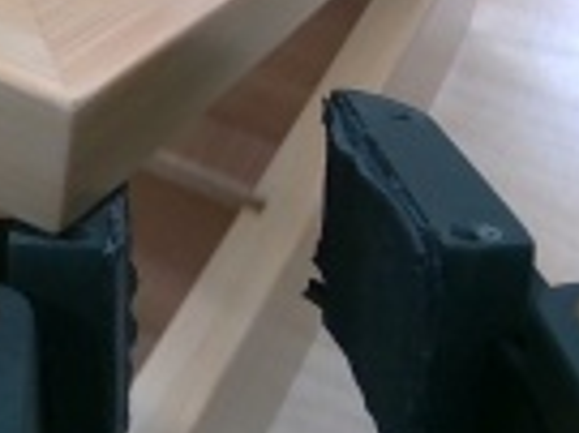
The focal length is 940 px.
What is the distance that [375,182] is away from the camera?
0.083m

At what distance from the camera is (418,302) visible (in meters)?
0.076

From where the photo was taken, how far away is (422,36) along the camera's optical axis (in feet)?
0.704

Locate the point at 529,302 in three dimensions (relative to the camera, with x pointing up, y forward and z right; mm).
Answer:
(-6, 75, 18)

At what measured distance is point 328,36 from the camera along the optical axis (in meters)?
0.222

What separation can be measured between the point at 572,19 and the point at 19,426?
29.2 centimetres

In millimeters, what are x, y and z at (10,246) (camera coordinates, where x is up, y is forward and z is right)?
(-3, 75, -23)

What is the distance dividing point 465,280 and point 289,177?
0.328 feet

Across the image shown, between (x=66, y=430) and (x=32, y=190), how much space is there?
2.0 centimetres

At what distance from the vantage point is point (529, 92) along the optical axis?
295mm

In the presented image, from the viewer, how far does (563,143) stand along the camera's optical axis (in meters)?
0.283

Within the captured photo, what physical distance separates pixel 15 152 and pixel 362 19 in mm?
138

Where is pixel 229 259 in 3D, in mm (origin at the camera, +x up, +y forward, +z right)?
(-7, 158, -11)

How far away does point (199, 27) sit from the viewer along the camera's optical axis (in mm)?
83

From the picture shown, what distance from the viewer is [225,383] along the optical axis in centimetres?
14.2

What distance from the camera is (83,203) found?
7.8 cm
